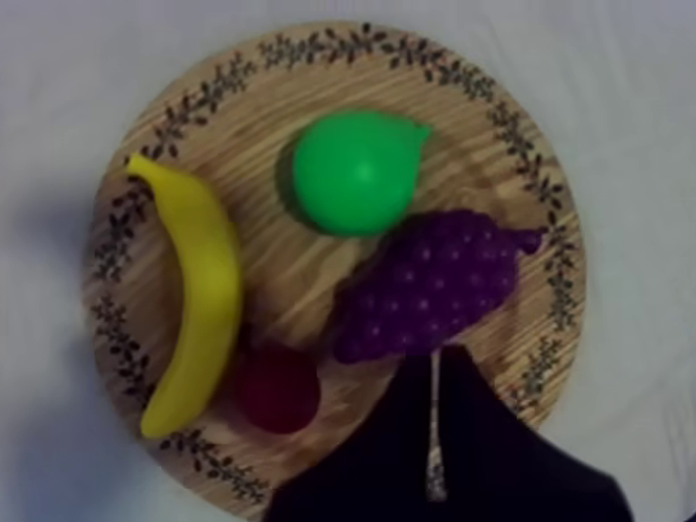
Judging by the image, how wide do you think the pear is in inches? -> 2.7 inches
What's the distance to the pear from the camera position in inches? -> 10.8 inches
